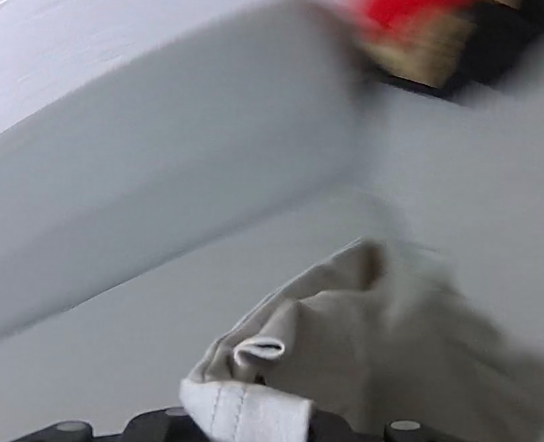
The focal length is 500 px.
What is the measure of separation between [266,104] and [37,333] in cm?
46.4

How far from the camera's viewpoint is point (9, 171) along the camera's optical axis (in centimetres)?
67.0

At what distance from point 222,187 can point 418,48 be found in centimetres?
30.3

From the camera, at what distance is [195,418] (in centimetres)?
9.6

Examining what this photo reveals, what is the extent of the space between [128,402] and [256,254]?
23.3cm

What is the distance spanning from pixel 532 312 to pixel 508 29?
1.020 ft

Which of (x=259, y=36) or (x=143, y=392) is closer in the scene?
(x=143, y=392)

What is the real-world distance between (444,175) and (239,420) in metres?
0.43

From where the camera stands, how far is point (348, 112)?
63.2 centimetres

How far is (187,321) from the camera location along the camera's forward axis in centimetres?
53.0

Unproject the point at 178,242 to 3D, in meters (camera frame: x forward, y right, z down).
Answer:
(0.663, -0.126, 0.028)

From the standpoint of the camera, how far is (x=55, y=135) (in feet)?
2.15

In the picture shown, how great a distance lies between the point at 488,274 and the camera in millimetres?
356

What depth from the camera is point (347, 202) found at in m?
0.61

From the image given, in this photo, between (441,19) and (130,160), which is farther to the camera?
(130,160)

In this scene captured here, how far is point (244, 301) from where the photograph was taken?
1.700ft

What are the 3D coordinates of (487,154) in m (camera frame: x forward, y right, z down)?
(0.438, 0.204, -0.066)

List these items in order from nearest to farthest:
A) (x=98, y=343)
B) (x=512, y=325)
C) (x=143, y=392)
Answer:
(x=512, y=325) < (x=143, y=392) < (x=98, y=343)

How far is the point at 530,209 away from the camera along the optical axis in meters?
0.36

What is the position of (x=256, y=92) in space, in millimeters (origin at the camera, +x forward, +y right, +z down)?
(627, -19, -167)

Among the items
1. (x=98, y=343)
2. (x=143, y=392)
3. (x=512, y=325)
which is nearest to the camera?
(x=512, y=325)

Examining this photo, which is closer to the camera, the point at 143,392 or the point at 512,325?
the point at 512,325

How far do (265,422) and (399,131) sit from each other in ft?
1.75
